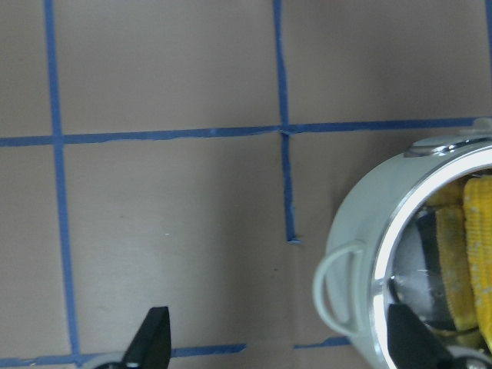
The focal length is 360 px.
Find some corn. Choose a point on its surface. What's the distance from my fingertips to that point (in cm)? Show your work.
Where the fingertips would meet: at (275, 313), depth ≈ 16.0 cm
Corn: at (477, 199), depth ≈ 31.7 cm
Ahead = object depth - fingertip depth = 31.7 - 16.0 = 15.7 cm
Right of the fingertips ≈ 19.2 cm
Down from the fingertips ≈ -4.5 cm
Total distance = √(ahead² + right² + down²) = √(15.7² + 19.2² + (-4.5)²) = 25.2 cm
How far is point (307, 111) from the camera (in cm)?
39.2
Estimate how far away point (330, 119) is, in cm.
39.3
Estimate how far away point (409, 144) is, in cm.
39.7
